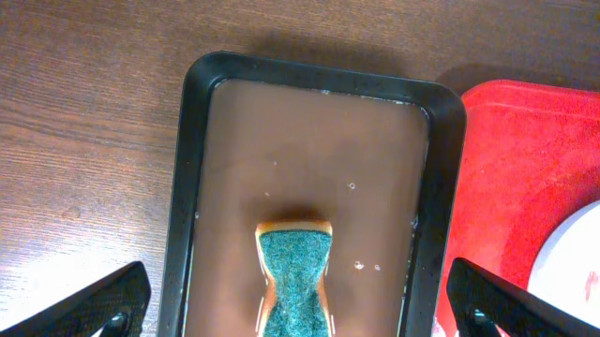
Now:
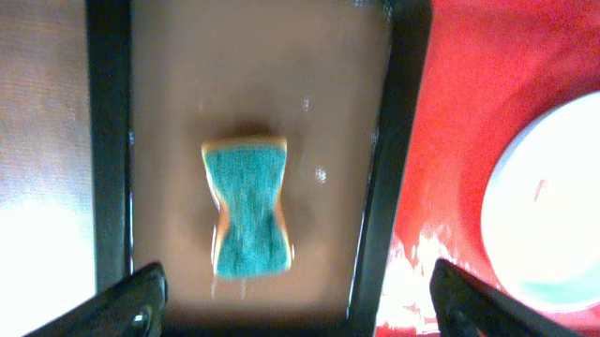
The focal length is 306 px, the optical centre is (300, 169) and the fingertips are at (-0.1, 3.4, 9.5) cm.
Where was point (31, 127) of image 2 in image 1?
[119, 203]
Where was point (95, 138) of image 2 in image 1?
[172, 211]
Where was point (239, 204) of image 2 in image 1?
[287, 282]
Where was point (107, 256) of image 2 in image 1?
[167, 323]
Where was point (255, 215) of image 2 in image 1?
[300, 294]
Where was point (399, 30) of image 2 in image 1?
[436, 128]
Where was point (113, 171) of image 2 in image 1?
[181, 241]
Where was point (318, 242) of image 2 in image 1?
[358, 325]
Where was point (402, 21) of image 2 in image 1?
[439, 121]
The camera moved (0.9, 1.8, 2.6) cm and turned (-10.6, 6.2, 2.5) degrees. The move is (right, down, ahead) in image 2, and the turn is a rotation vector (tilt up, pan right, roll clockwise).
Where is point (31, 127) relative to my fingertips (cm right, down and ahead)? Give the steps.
In image 1: (119, 203)
Lens distortion: small
Without the rotation = (119, 203) rotated by (10.6, -6.2, -2.5) degrees = (73, 156)
Shift in x = 73 − 31 = 42 px
Pixels from centre = 73 − 300 = -227 px
Depth = (focal length × move right − pixels from centre × move ahead) ÷ shift = (306 × 0.9 − (-227) × 2.6) ÷ 42 = (275.4 − (-590.2)) ÷ 42 = 865.6 ÷ 42 = 20.6 cm
Right of the camera ≈ -18.4 cm
Down from the camera ≈ -2.9 cm
From the fingertips = (right, down, depth) − fingertips = (-18.4, -2.9, 20.6) − (-0.1, 3.4, 9.5) = (-18.3, -6.3, 11.1) cm
Between the fingers? no
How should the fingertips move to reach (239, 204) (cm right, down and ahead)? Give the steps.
In image 1: (287, 282)
Lens distortion: small
Without the rotation = (287, 282) rotated by (10.6, -6.2, -2.5) degrees = (258, 223)
Shift in x = 258 − 239 = 19 px
Pixels from centre = 258 − 300 = -42 px
Depth = (focal length × move right − pixels from centre × move ahead) ÷ shift = (306 × 0.9 − (-42) × 2.6) ÷ 19 = (275.4 − (-109.2)) ÷ 19 = 384.6 ÷ 19 = 20.2 cm
Right of the camera = (x − centre x) × depth ÷ focal length = (239 − 300) × 20.2 ÷ 306 = -4.0 cm
Down from the camera = (y − centre y) × depth ÷ focal length = (204 − 169) × 20.2 ÷ 306 = 2.3 cm
From the fingertips = (right, down, depth) − fingertips = (-4.0, 2.3, 20.2) − (-0.1, 3.4, 9.5) = (-3.9, -1.1, 10.7) cm
Between the fingers? no
